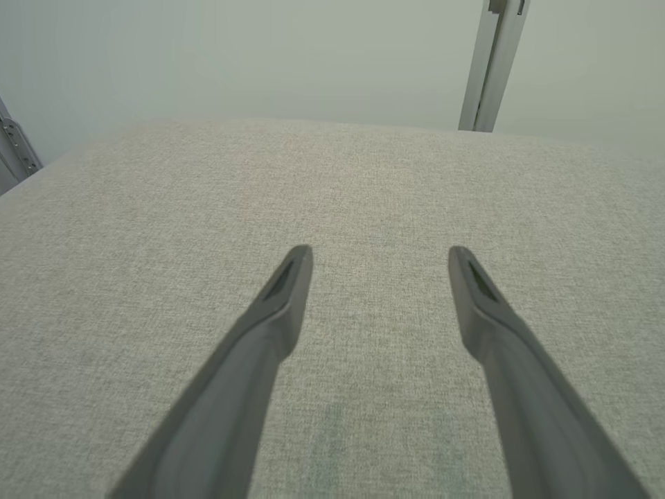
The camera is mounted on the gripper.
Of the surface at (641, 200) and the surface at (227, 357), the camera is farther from the surface at (641, 200).
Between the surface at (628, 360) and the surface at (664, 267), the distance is 9.3 centimeters.
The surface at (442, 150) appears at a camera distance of 33.9 centimeters.
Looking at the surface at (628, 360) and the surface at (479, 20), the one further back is the surface at (479, 20).
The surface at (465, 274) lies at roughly 8.7 centimeters from the camera.
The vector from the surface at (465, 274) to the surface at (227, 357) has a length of 6.0 centimeters.
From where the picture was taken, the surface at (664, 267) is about 20.2 centimeters away.
